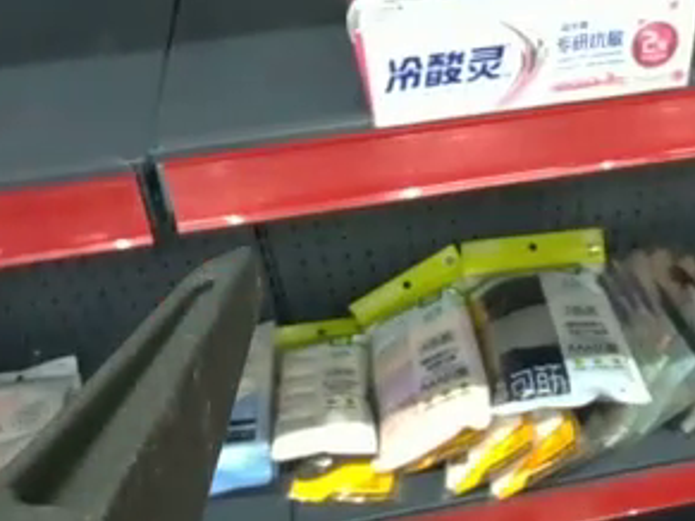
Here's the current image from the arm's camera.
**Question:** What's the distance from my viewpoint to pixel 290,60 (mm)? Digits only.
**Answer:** 534

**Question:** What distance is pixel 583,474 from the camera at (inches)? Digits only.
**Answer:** 28.6

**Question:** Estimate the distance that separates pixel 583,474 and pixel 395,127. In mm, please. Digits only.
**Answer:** 440

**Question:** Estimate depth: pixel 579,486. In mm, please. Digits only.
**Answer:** 721

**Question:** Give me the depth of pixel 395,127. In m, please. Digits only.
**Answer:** 0.456

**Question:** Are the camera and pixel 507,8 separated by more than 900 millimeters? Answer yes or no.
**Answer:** no

